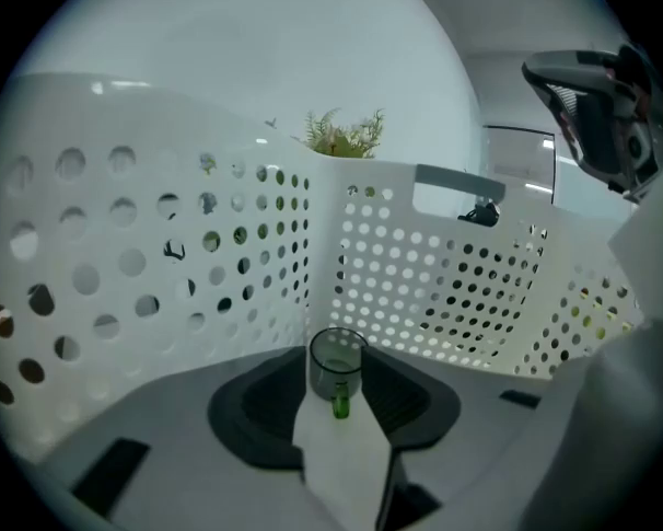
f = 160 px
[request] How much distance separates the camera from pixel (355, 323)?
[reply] 0.169 m
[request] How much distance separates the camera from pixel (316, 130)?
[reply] 0.221 m
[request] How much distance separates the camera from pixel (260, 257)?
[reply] 0.093 m
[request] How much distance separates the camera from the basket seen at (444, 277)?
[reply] 0.131 m
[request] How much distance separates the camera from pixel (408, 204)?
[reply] 0.123 m
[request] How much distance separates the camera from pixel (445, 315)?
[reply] 0.133 m
